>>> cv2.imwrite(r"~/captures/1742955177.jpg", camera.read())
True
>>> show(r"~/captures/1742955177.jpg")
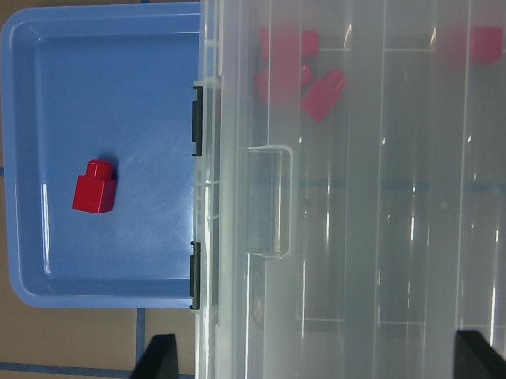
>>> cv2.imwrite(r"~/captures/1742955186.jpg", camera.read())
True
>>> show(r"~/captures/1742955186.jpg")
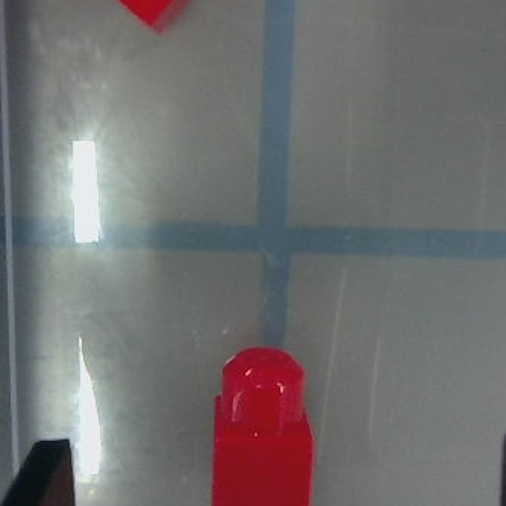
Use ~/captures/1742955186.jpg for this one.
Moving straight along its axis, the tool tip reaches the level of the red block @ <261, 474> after 8.3 cm.
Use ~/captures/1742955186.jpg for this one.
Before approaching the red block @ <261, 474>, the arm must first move 0.1 cm to the left and 4.9 cm down.
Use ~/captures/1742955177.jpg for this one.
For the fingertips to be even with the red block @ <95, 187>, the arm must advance 33.4 cm.
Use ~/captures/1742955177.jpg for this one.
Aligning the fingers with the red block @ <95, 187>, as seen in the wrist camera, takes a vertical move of 1.3 cm up.
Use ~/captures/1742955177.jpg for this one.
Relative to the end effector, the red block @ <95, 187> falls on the left.
